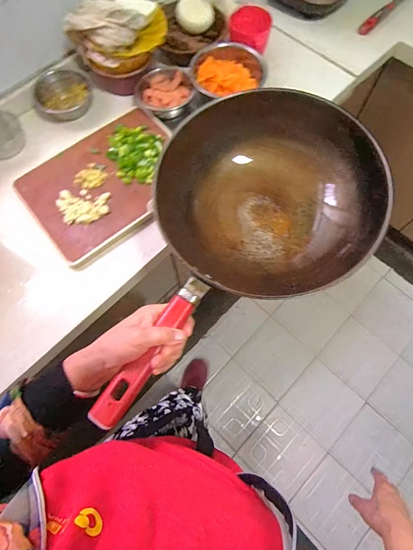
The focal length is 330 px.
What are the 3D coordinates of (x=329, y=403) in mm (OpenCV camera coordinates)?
(503, 523, 1356)

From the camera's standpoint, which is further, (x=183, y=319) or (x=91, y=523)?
(x=183, y=319)

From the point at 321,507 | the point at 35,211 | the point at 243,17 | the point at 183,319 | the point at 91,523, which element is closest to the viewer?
the point at 91,523

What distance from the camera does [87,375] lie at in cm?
39.2

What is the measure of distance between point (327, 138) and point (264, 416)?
1146mm

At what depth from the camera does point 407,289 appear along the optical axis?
4.994 ft

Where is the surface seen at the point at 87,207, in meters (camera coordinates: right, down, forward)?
(-0.269, -0.152, 0.749)

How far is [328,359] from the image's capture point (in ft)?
4.668

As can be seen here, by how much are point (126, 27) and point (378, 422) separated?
59.51 inches

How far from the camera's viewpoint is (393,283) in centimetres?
153.0

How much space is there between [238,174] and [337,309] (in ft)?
3.582

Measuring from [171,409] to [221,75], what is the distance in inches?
32.07

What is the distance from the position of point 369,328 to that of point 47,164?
139.4 cm

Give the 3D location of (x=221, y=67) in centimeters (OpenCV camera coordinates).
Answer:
(3.7, -51.4, 82.5)

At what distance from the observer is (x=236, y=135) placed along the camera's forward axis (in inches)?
21.63

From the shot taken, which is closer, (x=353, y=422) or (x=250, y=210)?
(x=250, y=210)

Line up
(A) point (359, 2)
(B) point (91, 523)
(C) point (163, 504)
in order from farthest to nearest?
(A) point (359, 2) > (C) point (163, 504) > (B) point (91, 523)

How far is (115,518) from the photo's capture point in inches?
9.50

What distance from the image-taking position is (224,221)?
54.3cm

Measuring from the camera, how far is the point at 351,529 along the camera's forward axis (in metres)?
1.173

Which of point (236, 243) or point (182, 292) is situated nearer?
point (182, 292)

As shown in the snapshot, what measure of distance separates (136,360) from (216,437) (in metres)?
1.099

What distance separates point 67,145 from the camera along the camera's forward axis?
33.09 inches
